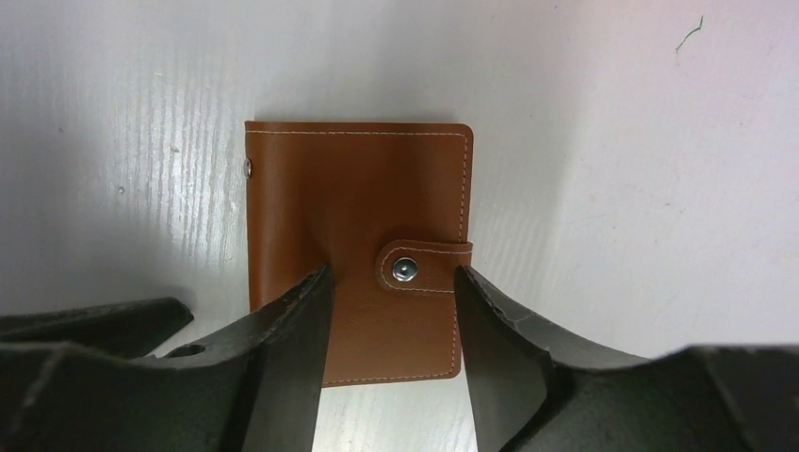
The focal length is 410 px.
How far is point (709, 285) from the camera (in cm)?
20.2
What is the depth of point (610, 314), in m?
0.19
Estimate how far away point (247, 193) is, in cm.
14.6
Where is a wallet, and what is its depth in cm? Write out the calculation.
Pixel: (359, 185)
Edges: (357, 383), (359, 124)
Size in the image = √((359 - 357)² + (383 - 124)²) = 259 px
True size ≈ 10.1 cm
Distance from the camera = focal length · true size / size in the image = 410 · 10.1 / 259 = 16.0 cm
